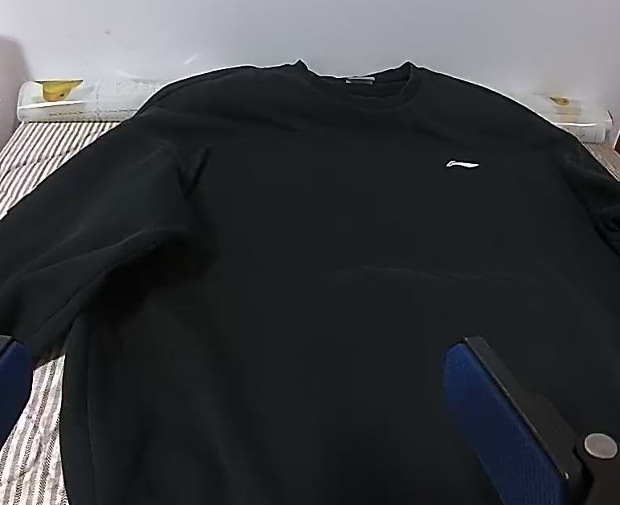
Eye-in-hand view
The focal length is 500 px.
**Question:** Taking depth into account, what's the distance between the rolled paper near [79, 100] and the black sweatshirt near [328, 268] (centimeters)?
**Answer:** Straight-line distance, the rolled paper near [79, 100] to the black sweatshirt near [328, 268]: 39.0 cm.

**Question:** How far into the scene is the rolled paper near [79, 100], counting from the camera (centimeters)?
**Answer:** Measured from the camera, the rolled paper near [79, 100] is 55.9 cm away.

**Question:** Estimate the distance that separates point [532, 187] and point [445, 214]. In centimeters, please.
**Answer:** The distance from point [532, 187] to point [445, 214] is 14.9 cm.

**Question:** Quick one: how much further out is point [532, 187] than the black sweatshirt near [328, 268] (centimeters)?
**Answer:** The extra depth of point [532, 187] over the black sweatshirt near [328, 268] is 13.7 cm.

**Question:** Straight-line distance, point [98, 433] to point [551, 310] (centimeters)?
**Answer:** A straight line from point [98, 433] to point [551, 310] would be 38.1 cm long.

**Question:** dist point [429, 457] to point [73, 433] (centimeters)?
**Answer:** Point [429, 457] and point [73, 433] are 23.0 cm apart.

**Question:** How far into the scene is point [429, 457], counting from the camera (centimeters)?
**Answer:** The camera's distance to point [429, 457] comes out to 30.9 cm.

